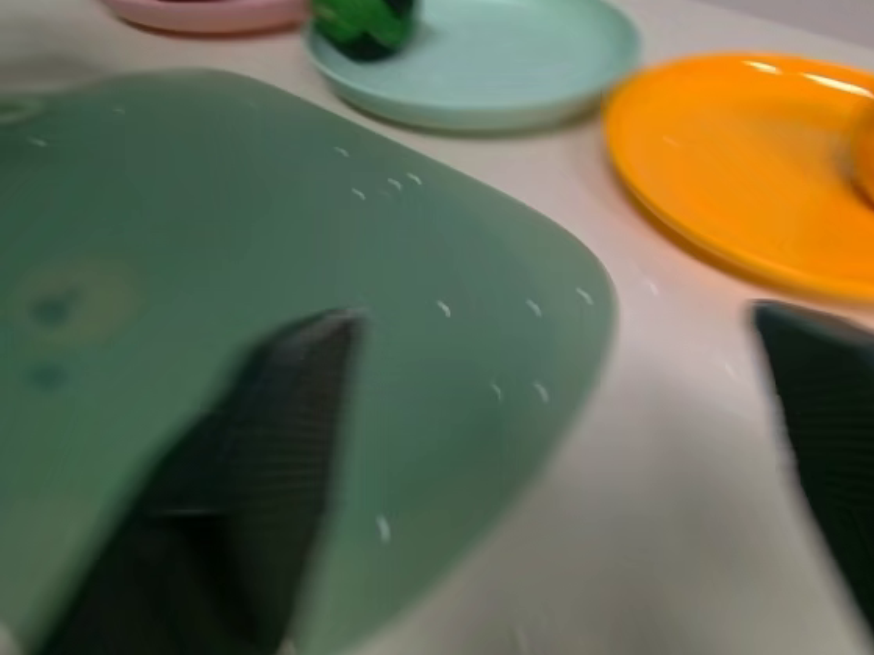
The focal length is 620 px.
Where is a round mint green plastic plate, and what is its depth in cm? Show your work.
Pixel: (508, 53)
Opposite edges: (310, 52), (638, 52)
Span in pixels = 638 - 310 = 328 px
True span ≈ 18.4 cm
Distance = focal length · true span / span in pixels = 620 · 18.4 / 328 = 34.8 cm
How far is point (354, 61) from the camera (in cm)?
36.2
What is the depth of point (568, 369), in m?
0.20
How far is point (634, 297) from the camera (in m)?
0.23
